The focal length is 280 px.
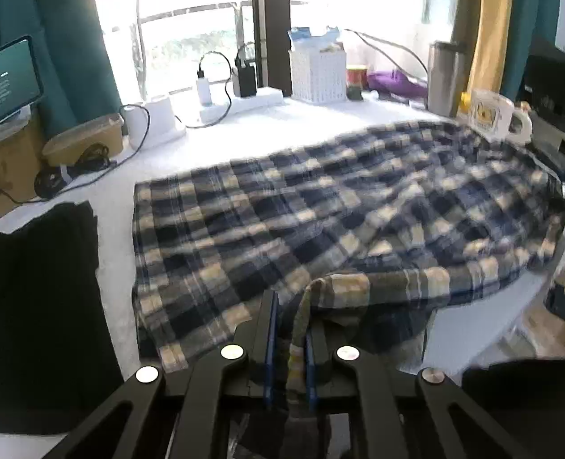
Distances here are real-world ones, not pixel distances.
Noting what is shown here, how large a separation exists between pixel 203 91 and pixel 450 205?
493 millimetres

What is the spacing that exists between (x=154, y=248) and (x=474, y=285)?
9.63 inches

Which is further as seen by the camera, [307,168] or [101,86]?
[101,86]

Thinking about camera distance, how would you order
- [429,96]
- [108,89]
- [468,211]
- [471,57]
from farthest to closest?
[471,57] > [429,96] > [108,89] > [468,211]

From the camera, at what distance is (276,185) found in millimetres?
291

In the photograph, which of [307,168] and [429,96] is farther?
[429,96]

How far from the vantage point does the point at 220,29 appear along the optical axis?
157.4 cm

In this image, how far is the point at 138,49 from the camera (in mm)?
1390

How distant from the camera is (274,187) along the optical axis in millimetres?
288

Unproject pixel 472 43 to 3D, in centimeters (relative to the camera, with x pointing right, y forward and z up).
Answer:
(58.8, 55.4, 58.2)

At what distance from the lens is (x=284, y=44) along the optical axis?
535mm

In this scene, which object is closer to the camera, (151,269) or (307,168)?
(151,269)

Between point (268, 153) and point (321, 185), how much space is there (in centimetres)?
11.7

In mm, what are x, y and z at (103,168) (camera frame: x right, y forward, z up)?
(-288, 368, 98)

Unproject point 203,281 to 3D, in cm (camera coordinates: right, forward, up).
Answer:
(-5.2, 17.2, -3.4)

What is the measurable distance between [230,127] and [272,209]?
26.3 centimetres

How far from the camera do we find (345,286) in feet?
0.336

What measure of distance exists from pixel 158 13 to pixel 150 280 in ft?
6.614

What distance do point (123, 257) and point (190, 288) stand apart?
110 millimetres

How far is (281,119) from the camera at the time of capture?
0.473m

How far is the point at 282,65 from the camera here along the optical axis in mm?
566

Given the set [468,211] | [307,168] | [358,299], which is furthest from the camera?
[307,168]

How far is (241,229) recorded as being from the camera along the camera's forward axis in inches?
9.67
